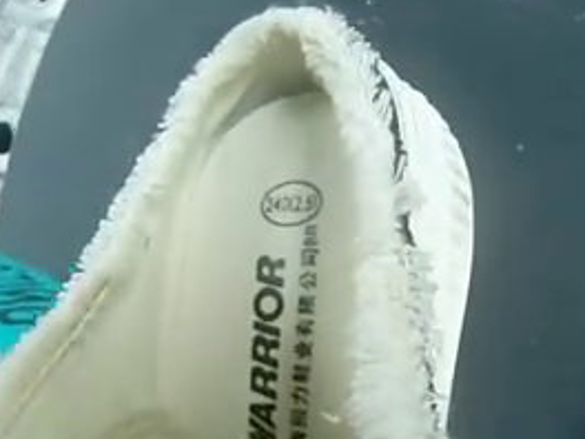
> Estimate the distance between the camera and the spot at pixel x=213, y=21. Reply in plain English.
Maybe 0.389 metres.
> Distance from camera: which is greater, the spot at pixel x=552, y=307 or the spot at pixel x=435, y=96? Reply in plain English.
I'd go with the spot at pixel x=435, y=96.
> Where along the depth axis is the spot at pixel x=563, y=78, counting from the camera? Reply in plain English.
Roughly 0.242 metres from the viewpoint.
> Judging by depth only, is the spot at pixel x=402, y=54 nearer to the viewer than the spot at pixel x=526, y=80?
nope
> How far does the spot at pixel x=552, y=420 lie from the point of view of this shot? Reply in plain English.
It's 0.217 metres away.
